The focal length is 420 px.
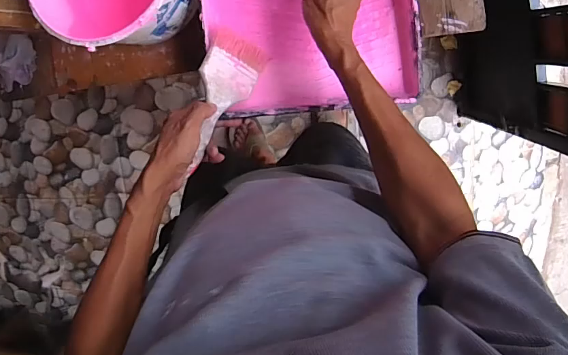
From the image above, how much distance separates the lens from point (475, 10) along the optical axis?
1.816ft

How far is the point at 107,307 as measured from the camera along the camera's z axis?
1.225ft

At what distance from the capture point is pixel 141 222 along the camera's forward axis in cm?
40.8

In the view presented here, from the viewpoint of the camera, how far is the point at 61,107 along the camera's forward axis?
1.30 meters

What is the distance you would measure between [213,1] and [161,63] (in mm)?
127

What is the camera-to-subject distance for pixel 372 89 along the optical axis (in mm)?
410

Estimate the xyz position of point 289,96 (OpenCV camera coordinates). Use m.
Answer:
(0.008, -0.104, 0.533)

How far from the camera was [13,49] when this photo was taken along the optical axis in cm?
50.5

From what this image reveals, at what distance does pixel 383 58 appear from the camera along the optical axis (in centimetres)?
53.2

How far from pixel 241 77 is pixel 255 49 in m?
0.04

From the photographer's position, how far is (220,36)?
1.567 feet

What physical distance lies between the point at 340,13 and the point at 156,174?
0.847 ft

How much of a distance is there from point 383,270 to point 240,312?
0.400 feet

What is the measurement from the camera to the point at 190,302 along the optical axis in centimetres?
31.7

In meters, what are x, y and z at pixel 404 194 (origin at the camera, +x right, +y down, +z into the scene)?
(0.113, 0.019, 0.384)

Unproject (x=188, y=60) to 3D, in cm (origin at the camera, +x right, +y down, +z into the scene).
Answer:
(-13.7, -16.6, 57.4)
